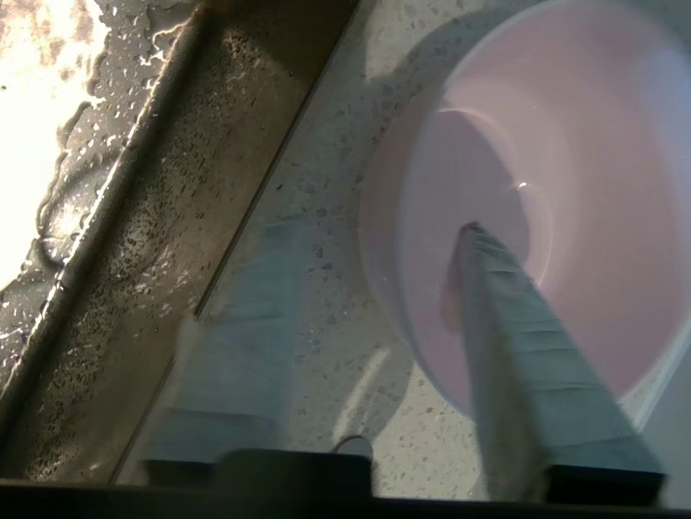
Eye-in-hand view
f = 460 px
[INFO] the spot at (188, 32) depth (from camera): 307mm
[INFO] the spot at (339, 60) depth value: 152mm
[INFO] the spot at (431, 50) observed depth: 161mm
[INFO] which nearer the spot at (383, 453) vs the spot at (54, 321): the spot at (383, 453)
[INFO] camera-to-spot at (338, 122) distance: 154mm
